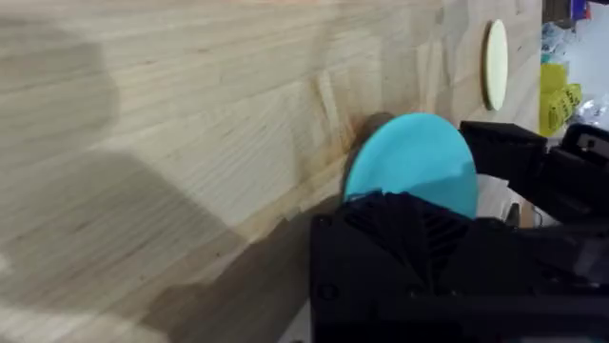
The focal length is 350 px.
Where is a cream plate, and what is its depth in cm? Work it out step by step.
Position in the image: (495, 65)
Opposite edges: (496, 20), (496, 110)
Apparent size = 110 - 20 = 90 px
Real size: about 11.1 cm
Depth = focal length * real size / apparent size = 350 * 11.1 / 90 = 43.2 cm
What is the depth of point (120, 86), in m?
0.100
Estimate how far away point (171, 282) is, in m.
0.116
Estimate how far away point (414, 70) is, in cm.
26.3
